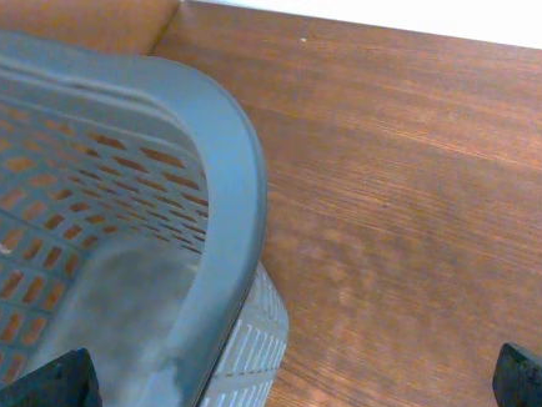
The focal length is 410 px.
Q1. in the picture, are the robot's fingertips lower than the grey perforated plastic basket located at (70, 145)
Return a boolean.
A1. True.

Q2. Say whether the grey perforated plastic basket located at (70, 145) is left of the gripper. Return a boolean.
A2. True

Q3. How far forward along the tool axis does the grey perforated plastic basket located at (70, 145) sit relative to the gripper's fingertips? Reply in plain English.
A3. The along-axis distance from the fingertips to the grey perforated plastic basket located at (70, 145) works out to 16.9 cm.

